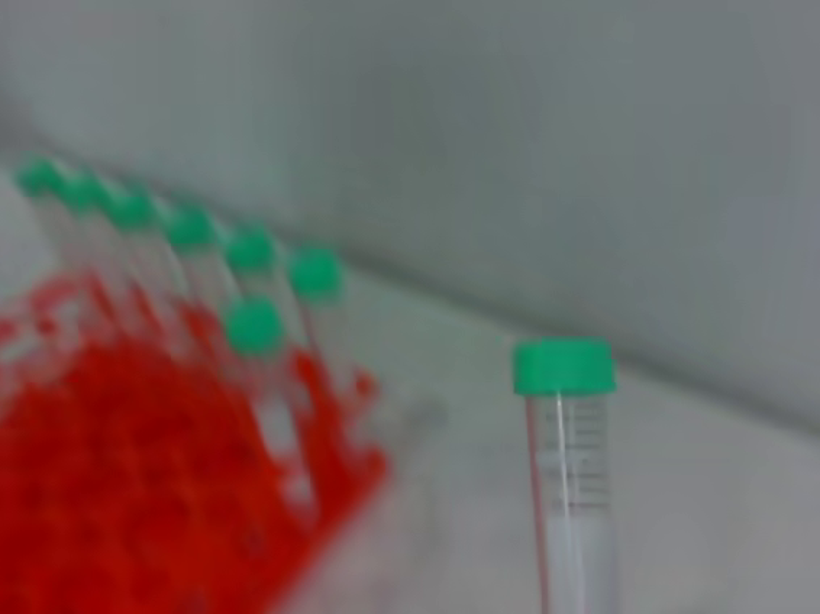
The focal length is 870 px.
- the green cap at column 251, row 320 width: 0.8 in
